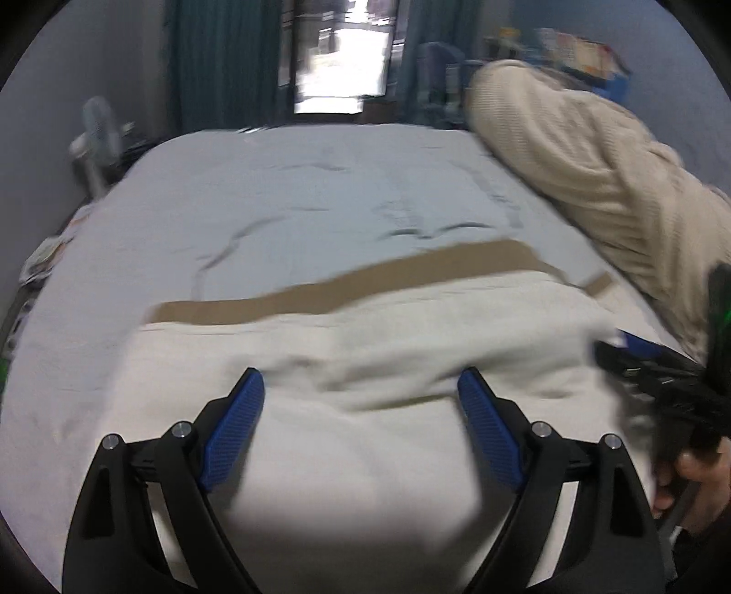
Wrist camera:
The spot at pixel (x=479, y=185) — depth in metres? 0.546
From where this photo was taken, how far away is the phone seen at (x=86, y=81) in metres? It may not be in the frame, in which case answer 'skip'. skip
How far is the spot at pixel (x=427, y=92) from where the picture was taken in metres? 1.159
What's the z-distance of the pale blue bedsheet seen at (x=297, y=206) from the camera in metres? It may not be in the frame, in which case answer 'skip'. 0.399
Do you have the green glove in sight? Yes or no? No
